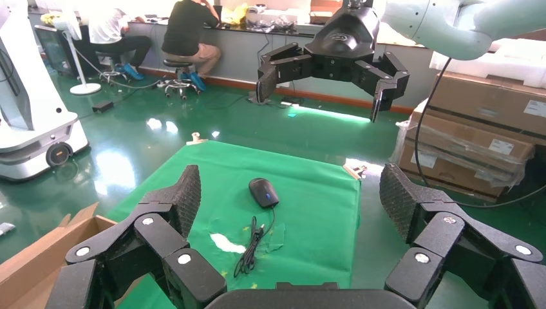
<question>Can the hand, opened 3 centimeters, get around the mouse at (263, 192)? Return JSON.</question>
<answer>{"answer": false}</answer>
